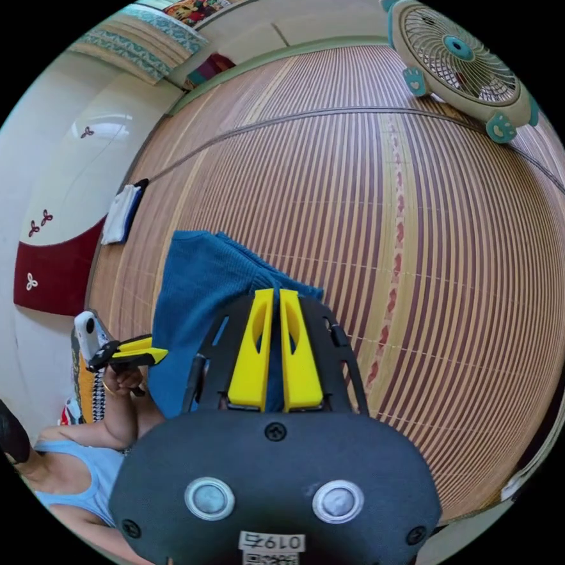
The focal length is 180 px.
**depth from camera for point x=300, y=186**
25.9 cm

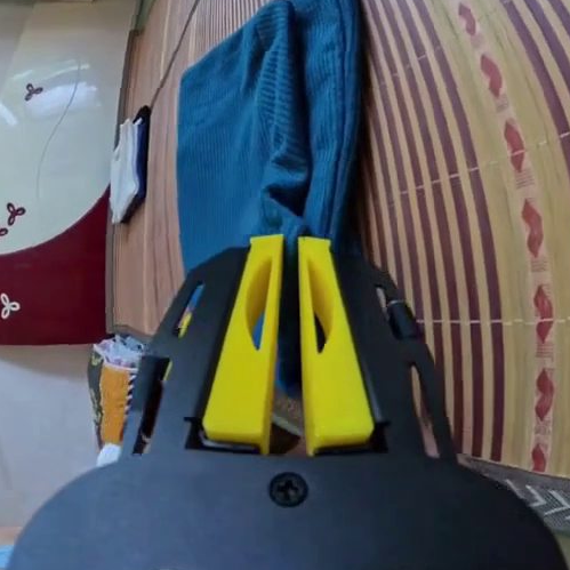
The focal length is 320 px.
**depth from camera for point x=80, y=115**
117.4 cm

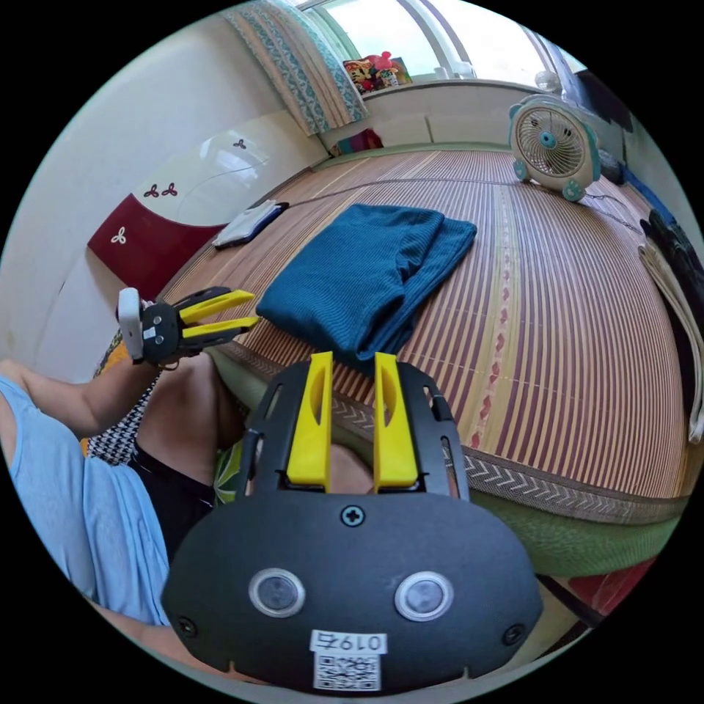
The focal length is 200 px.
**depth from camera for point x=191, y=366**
41.4 cm

